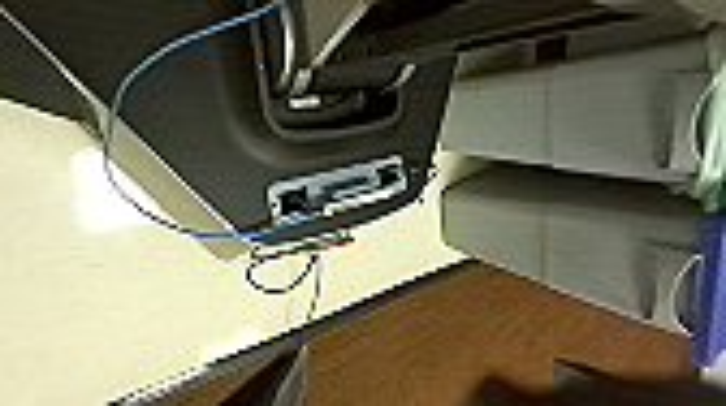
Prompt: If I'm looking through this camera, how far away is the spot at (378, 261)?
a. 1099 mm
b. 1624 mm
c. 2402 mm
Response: a

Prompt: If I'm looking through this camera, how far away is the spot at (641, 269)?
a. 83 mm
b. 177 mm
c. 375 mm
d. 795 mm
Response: d

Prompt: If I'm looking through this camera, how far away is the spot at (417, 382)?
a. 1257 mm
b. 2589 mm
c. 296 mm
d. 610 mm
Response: a

